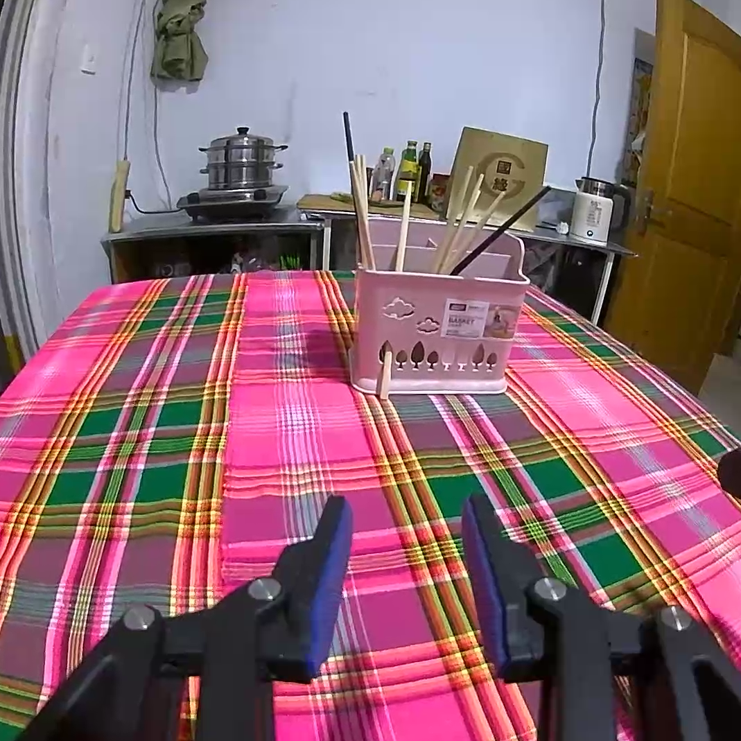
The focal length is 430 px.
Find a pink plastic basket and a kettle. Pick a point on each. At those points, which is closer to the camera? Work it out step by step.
Pink plastic basket: pixel (446, 330), depth: about 35.8 cm
Kettle: pixel (593, 211), depth: about 126.4 cm
Compare the depths: 35.8 < 126.4
Answer: pink plastic basket
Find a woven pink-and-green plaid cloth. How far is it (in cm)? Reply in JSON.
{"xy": [181, 433], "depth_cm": 29.4}
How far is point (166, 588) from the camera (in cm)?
18.4
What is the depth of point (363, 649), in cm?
17.7
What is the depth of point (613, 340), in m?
0.549
